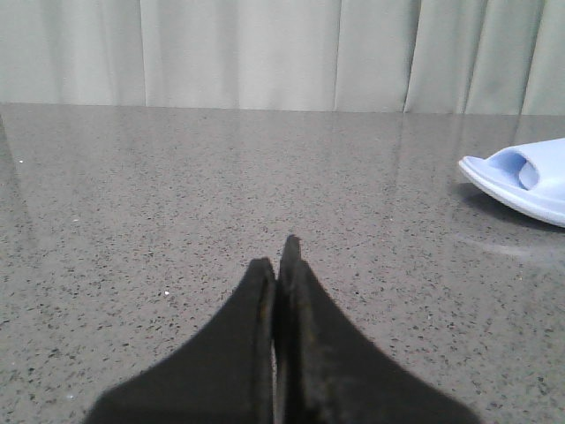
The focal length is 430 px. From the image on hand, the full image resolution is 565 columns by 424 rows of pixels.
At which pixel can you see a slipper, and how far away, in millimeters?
(526, 177), 376 millimeters

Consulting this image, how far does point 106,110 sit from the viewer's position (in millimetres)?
706

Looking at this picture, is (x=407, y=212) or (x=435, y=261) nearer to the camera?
(x=435, y=261)

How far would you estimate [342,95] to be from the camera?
723mm

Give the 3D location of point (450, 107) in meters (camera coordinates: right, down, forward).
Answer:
(0.281, -0.143, 0.731)

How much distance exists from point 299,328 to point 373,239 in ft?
0.815

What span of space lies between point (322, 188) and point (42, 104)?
566mm

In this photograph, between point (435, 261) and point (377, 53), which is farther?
point (377, 53)

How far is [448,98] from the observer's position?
2.374 ft

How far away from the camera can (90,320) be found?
0.790 ft

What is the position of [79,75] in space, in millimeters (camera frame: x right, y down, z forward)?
(-332, -190, 710)

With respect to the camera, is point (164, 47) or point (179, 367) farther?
point (164, 47)

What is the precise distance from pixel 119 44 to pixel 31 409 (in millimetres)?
621

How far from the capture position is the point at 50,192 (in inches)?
15.92

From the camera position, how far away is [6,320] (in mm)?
240

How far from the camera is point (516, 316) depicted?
249 millimetres

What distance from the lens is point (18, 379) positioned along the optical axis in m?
0.202

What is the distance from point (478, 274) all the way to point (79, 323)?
0.245 meters
